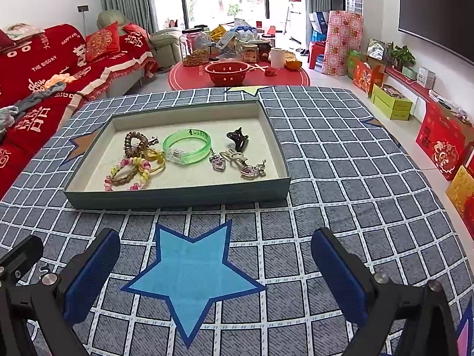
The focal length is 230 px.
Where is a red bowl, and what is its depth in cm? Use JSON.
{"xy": [225, 74], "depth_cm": 79.4}
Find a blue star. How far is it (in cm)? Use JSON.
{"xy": [191, 274], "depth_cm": 19.9}
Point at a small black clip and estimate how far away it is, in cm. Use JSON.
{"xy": [238, 137], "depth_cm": 33.4}
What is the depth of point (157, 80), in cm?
238.7
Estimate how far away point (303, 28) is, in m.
2.857
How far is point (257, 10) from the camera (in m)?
3.770
